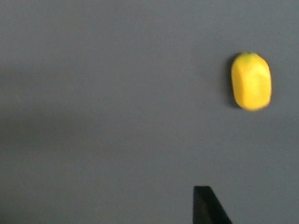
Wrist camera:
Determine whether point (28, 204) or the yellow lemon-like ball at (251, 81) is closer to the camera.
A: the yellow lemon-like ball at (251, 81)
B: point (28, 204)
A
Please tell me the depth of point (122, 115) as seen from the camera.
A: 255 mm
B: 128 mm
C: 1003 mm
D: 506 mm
D
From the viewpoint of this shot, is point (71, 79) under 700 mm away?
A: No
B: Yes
B
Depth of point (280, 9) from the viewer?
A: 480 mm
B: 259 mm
A
